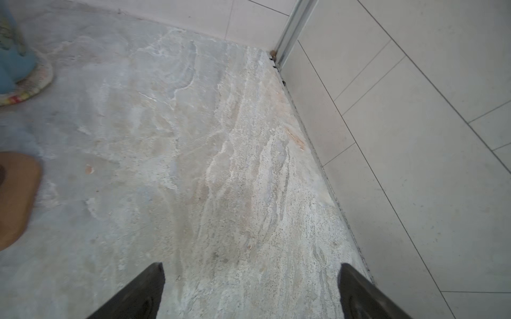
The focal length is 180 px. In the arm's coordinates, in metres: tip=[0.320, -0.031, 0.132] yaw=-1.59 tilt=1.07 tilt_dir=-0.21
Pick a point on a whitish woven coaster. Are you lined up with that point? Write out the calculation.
Whitish woven coaster: at (36, 80)
Spot straight below the gripper: (207, 285)
Error right in the image ≈ -0.229 m
Error up in the image ≈ 0.199 m
Image right, in the arm's axes = (cos(yaw), sin(yaw)) = (cos(-1.59), sin(-1.59)) = (-0.019, -1.000)
Image up, in the arm's axes = (-sin(yaw), cos(yaw)) = (1.000, -0.019)
Move = error right × image right + error up × image up = -0.229 × (-0.019, -1.000) + 0.199 × (1.000, -0.019) = (0.203, 0.225) m
New position = tip + move = (0.320, -0.031) + (0.203, 0.225) = (0.523, 0.194) m
Length of the move = √(0.203² + 0.225²) = 0.303 m
Lined up (within 0.02 m)? 0.303 ≥ 0.02, so no
